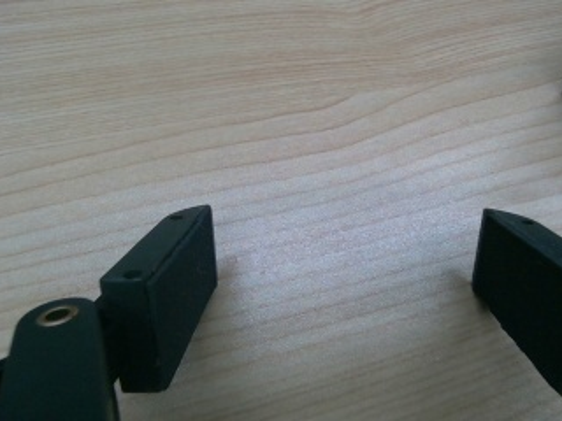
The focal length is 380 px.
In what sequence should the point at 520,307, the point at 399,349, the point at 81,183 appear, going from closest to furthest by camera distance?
1. the point at 520,307
2. the point at 399,349
3. the point at 81,183

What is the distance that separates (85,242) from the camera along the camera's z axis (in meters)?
0.116

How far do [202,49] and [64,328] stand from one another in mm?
126

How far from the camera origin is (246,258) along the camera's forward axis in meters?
0.112

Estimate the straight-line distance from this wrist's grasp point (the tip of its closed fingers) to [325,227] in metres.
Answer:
0.006

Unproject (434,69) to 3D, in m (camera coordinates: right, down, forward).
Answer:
(0.060, -0.055, 0.144)

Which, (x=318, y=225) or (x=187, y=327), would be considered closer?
(x=187, y=327)

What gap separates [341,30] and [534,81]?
78 mm

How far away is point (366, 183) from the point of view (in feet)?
0.397

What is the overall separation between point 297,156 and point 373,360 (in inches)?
2.64

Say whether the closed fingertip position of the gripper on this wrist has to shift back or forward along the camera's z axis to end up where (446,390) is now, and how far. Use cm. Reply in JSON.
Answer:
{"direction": "back", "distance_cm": 2.1}

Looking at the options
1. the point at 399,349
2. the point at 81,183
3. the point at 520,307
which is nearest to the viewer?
the point at 520,307

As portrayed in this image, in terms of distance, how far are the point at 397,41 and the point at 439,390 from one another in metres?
0.129

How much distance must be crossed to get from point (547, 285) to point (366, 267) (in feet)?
0.159

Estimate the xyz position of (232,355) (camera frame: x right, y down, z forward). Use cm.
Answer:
(-1.2, 3.7, 9.9)

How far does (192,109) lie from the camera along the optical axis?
14.0 centimetres

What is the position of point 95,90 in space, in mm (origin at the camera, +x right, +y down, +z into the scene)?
(-68, -45, 146)

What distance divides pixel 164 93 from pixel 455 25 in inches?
4.82

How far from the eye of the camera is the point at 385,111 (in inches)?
5.30

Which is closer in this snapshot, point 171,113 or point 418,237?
point 418,237

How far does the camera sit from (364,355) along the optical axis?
0.318 feet

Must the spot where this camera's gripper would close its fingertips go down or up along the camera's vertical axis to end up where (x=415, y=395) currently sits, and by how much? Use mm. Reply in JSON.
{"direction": "down", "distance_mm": 38}

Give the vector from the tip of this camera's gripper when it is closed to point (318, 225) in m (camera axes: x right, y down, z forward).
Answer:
(-0.007, -0.003, 0.003)

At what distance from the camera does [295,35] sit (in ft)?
0.511

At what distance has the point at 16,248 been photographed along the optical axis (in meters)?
0.117

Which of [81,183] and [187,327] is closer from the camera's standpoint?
[187,327]

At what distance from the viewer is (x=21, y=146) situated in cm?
13.5
